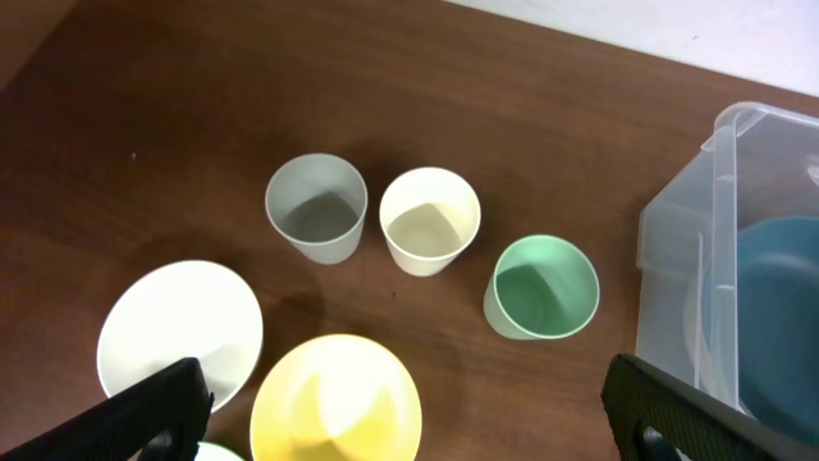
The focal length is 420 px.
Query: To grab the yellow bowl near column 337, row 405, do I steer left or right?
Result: Left.
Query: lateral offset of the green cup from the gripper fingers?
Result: Right by 0.118 meters.
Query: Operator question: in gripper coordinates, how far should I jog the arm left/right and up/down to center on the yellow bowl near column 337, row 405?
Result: Left by 0.059 meters / down by 0.201 meters.
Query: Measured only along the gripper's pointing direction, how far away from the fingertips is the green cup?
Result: 0.239 meters.
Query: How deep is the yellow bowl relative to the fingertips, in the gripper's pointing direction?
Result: 0.168 meters.
